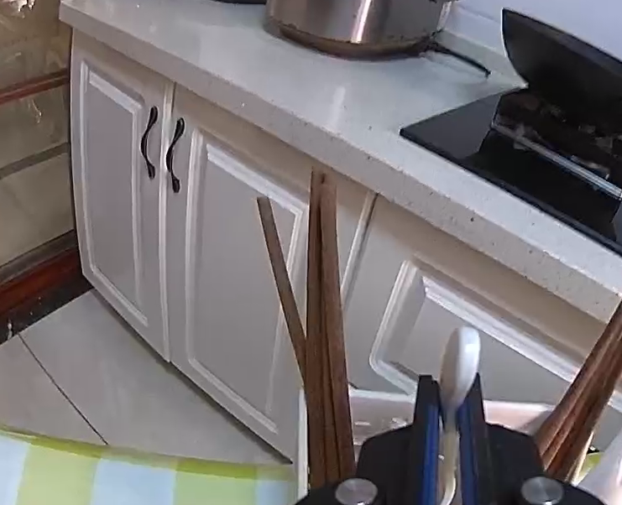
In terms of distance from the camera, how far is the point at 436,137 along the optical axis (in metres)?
0.592

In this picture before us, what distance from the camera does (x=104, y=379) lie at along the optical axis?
1.176 metres

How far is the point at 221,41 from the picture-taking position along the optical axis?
77.2 cm

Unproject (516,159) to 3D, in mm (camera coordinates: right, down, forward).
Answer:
(253, -119, 602)

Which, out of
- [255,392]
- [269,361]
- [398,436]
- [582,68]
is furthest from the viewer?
[255,392]

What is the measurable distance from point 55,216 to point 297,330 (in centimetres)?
139.7

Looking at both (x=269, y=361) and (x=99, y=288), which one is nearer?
(x=269, y=361)

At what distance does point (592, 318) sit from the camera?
18.39 inches

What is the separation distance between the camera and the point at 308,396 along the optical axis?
0.682ft

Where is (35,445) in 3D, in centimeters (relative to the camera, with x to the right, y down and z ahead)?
(-20.7, 13.1, 31.7)

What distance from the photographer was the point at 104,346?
4.112ft

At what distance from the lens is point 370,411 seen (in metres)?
0.225

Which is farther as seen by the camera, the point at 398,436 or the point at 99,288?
the point at 99,288

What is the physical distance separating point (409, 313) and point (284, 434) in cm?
46.6

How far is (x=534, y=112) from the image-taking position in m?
0.630

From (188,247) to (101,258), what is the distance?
0.416m

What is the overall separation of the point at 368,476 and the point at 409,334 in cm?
57.4
